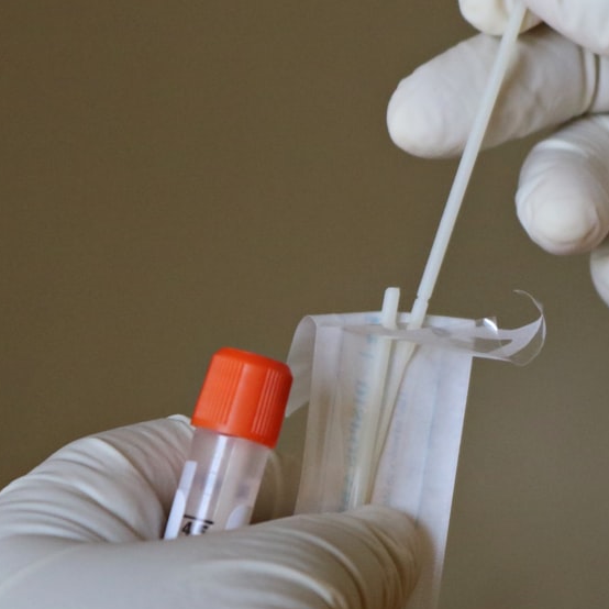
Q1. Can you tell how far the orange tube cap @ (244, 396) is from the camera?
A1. Along the camera's viewing axis, the orange tube cap @ (244, 396) is 25.7 centimeters out.

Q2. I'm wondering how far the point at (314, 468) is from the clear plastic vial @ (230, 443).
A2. In the real scene, the clear plastic vial @ (230, 443) and the point at (314, 468) are separated by 2.8 centimeters, point to point.

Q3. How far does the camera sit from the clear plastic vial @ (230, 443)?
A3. Looking through the camera, the clear plastic vial @ (230, 443) is about 26.6 centimeters away.

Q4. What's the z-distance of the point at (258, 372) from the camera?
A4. The distance between the lens and the point at (258, 372) is 25.7 centimeters.

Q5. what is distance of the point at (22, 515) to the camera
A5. The scene depth at the point at (22, 515) is 26.7 centimeters.

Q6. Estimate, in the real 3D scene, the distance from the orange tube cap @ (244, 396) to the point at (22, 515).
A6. In the real scene, the orange tube cap @ (244, 396) and the point at (22, 515) are separated by 4.7 centimeters, point to point.

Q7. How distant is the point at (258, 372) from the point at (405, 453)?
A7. The real-world distance between the point at (405, 453) and the point at (258, 372) is approximately 4.2 centimeters.

